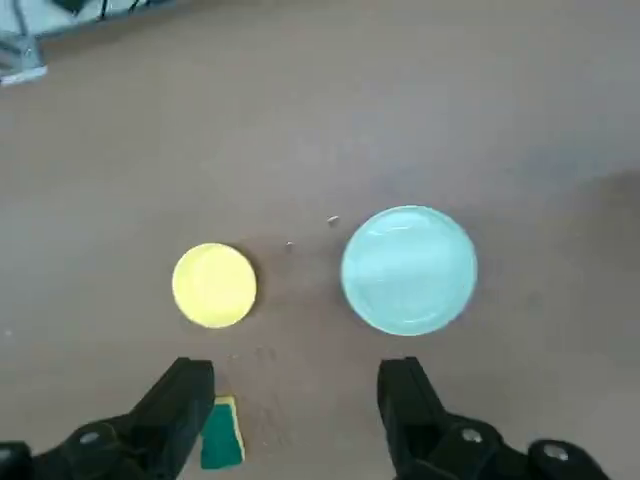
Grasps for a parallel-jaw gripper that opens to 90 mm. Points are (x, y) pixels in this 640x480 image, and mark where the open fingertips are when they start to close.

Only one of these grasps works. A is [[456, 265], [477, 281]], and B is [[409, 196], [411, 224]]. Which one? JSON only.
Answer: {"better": "B", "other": "off_balance"}

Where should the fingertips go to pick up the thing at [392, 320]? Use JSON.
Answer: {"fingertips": [[419, 302], [448, 336]]}

